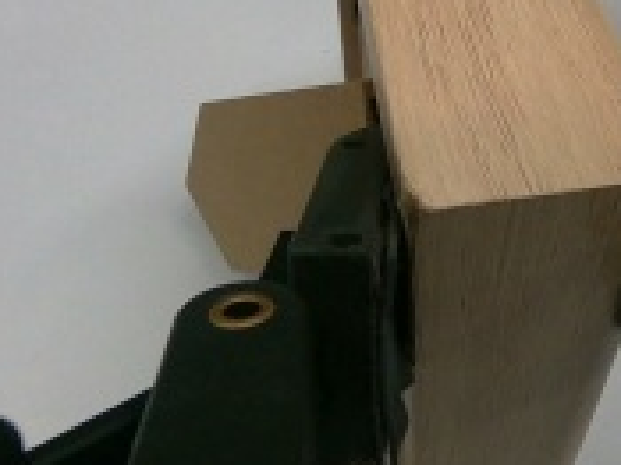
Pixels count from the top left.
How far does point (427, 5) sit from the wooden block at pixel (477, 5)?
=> about 0.5 centimeters
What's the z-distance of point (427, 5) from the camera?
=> about 7.4 centimeters
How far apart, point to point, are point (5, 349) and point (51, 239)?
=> about 3.4 centimeters
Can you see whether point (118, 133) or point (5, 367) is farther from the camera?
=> point (118, 133)
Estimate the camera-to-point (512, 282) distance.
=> about 6.9 centimeters
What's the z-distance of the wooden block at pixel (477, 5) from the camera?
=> about 7.4 centimeters
